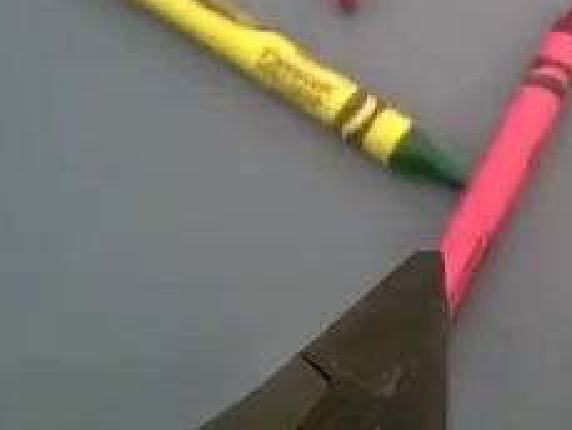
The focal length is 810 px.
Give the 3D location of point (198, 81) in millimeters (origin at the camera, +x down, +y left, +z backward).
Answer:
(-25, 15, -154)

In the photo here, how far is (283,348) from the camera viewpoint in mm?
144

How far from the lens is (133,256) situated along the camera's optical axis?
15.1 cm

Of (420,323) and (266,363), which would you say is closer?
(420,323)

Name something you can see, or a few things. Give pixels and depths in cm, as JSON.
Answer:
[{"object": "pink crayon", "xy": [518, 141], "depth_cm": 13.7}, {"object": "yellow-green crayon", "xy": [241, 38], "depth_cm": 14.8}]

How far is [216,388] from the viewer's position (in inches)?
5.68

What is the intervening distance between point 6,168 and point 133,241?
0.088 feet

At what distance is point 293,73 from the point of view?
145 mm

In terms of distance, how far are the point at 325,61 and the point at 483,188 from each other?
0.039m

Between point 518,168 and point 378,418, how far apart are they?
82 mm

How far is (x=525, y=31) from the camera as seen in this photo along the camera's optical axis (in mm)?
146

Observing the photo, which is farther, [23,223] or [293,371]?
[23,223]

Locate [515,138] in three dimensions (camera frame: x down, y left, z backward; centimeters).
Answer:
(-1.3, -4.0, -13.7)

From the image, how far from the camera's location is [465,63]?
147 mm

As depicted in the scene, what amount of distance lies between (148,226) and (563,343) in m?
0.075

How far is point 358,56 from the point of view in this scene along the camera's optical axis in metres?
0.151

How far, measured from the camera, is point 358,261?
14.4 cm
